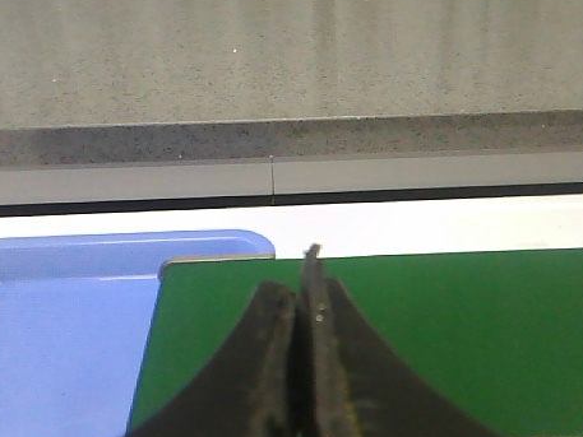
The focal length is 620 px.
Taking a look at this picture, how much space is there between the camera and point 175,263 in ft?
1.42

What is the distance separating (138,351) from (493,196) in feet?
1.21

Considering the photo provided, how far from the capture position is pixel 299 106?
1.923 ft

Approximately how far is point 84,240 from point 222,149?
146 mm

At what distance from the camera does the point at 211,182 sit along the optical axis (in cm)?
60.6

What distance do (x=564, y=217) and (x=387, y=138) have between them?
0.18 meters

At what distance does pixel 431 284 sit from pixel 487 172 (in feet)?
0.78

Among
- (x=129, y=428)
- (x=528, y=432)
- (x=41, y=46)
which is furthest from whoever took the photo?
(x=41, y=46)

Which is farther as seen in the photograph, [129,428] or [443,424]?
[129,428]

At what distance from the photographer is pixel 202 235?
1.727 feet

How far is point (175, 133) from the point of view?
0.57 m

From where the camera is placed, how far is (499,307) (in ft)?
1.28

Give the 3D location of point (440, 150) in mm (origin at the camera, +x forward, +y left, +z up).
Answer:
(589, -142, 64)

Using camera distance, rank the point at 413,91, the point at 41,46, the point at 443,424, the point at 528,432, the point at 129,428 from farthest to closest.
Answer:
the point at 41,46 → the point at 413,91 → the point at 129,428 → the point at 528,432 → the point at 443,424

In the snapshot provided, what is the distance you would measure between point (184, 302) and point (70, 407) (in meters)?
0.10

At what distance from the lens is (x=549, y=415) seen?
324 millimetres

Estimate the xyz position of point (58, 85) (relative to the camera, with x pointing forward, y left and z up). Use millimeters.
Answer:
(641, 240, 137)

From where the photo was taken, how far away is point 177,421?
74mm

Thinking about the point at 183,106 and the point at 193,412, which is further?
the point at 183,106

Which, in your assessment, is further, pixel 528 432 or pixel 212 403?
pixel 528 432

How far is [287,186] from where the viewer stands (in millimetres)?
611

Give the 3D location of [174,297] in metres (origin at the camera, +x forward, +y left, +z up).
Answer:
(0.408, 0.075, -0.051)
